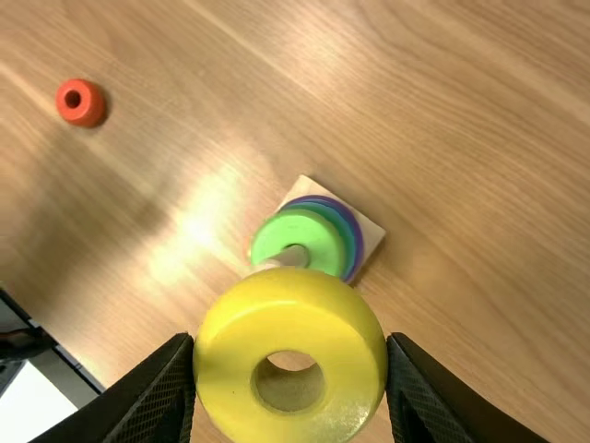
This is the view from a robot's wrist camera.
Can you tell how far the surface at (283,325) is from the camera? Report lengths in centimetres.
The depth is 8.0 centimetres.
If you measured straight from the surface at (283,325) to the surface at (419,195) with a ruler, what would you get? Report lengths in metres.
Looks like 0.251 metres.
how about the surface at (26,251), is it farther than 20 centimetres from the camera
Yes.
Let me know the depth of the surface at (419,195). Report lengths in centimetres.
About 30.1 centimetres from the camera.
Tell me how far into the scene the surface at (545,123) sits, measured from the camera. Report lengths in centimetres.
The depth is 28.4 centimetres.
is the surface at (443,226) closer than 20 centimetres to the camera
No.
